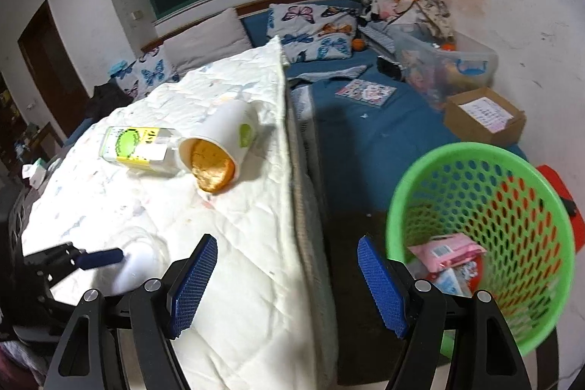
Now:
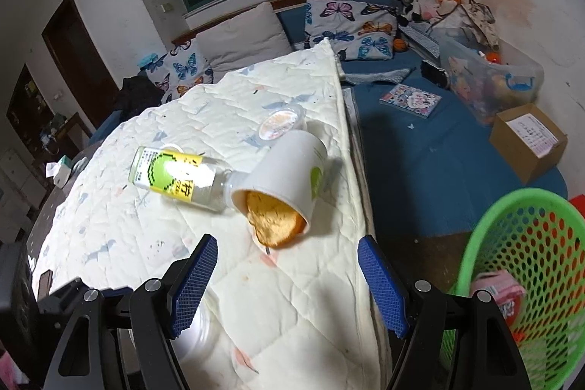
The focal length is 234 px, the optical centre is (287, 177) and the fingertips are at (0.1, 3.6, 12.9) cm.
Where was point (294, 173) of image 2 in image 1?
[224, 125]
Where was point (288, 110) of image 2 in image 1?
[233, 91]
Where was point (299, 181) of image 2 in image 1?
[228, 131]
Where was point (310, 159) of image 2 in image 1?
[239, 117]
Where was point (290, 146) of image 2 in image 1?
[224, 110]
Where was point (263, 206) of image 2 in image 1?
[206, 163]
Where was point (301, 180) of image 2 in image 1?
[230, 130]
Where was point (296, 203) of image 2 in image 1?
[226, 146]
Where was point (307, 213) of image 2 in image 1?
[236, 158]
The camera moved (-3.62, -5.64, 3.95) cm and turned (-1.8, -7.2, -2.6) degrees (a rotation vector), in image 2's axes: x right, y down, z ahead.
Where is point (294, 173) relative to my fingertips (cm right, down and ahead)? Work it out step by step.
Match in image 1: (224, 125)
Lens distortion: small
Corrected for the turn = (224, 125) rotated by (1.8, 7.2, 2.6) degrees = (257, 117)
Parallax in y = 117 − 173 = -56 px
Pixels from centre = 117 − 177 = -60 px
Depth = (focal length × move down − pixels from centre × move ahead) / parallax = (234 × (-5.64) − (-60) × 3.95) / (-56) = (-1319.76 − (-237)) / (-56) = -1082.76 / (-56) = 19.3 cm
Right of the camera = (x − centre x) × depth / focal length = (294 − 287) × 19.3 / 234 = 0.6 cm
Down from the camera = (y − centre y) × depth / focal length = (173 − 177) × 19.3 / 234 = -0.3 cm
From the fingertips = (right, down, depth) − fingertips = (0.6, -0.3, 19.3) − (0.1, 3.6, 12.9) = (0.5, -3.9, 6.4) cm
Between the fingers? no
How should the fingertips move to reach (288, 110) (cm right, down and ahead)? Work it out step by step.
Match in image 1: (233, 91)
Lens distortion: too large to triangulate
Estimated depth ≈ 29.4 cm
Right of the camera = (x − centre x) × depth / focal length = (288 − 287) × 29.4 / 234 = 0.1 cm
Down from the camera = (y − centre y) × depth / focal length = (110 − 177) × 29.4 / 234 = -8.4 cm
From the fingertips = (right, down, depth) − fingertips = (0.1, -8.4, 29.4) − (0.1, 3.6, 12.9) = (0.0, -12.0, 16.5) cm
Between the fingers? no
